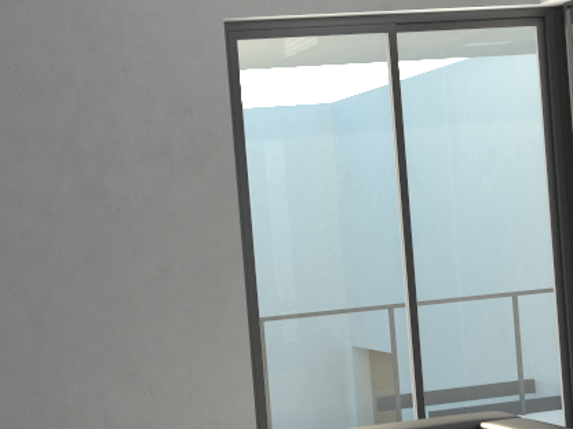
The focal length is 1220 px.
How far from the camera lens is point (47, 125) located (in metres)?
6.18

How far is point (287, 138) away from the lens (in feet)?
22.1

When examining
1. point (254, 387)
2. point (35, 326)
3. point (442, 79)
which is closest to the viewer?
point (35, 326)

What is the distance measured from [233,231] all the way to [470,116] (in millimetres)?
1588

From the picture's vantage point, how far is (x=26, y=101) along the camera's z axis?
242 inches

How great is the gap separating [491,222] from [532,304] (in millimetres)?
539

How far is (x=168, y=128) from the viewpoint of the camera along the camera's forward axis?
639 cm

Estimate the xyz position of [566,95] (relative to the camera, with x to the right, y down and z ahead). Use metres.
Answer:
(1.57, -0.67, 7.22)

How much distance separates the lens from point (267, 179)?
668 centimetres

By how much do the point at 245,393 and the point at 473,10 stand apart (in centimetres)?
252

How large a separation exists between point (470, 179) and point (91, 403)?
251cm

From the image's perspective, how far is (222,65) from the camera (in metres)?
6.50

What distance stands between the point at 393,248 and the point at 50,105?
81.7 inches

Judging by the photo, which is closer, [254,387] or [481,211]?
[254,387]

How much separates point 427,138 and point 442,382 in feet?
4.53

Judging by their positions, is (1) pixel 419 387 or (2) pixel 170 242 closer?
(2) pixel 170 242

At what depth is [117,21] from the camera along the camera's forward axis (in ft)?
20.7

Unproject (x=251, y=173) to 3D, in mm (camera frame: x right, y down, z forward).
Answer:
(-193, -219, 6646)

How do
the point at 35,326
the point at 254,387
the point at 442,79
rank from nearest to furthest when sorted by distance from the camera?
the point at 35,326 < the point at 254,387 < the point at 442,79

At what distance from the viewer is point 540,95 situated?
7.27 m

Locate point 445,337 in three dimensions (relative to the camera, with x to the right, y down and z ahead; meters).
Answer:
(0.89, 0.70, 7.03)

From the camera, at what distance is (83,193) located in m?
6.23

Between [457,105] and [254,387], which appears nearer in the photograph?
[254,387]
